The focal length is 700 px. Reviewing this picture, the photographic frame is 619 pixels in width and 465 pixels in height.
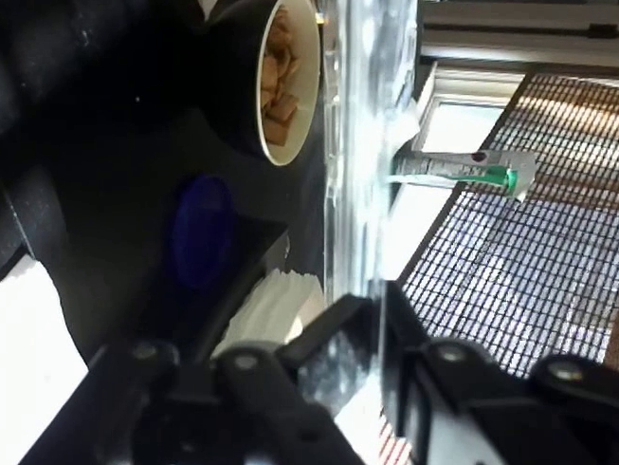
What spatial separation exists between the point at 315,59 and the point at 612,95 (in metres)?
2.227

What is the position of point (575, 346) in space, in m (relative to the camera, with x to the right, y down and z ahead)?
(0.657, 0.286, 1.807)

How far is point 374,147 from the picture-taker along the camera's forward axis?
0.162 m

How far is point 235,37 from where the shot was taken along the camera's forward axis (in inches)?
16.34

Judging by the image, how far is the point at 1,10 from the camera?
0.297m

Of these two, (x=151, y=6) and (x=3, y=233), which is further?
(x=151, y=6)

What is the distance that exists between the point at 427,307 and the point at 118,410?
1.862 meters

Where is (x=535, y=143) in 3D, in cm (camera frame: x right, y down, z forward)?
(71.5, -28.3, 231.9)

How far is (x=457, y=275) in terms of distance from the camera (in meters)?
1.989

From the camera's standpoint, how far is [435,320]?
1896 millimetres

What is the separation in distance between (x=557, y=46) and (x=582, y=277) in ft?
3.270

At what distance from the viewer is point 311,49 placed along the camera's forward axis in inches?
19.27

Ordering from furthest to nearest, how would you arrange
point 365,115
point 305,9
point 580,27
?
point 580,27, point 305,9, point 365,115

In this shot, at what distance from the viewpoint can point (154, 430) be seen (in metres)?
0.105

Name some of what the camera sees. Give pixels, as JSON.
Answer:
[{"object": "transparent plastic lid", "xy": [371, 87]}]

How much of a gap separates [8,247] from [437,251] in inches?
71.05

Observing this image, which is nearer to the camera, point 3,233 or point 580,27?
point 3,233

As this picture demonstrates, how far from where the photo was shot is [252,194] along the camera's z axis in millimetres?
593
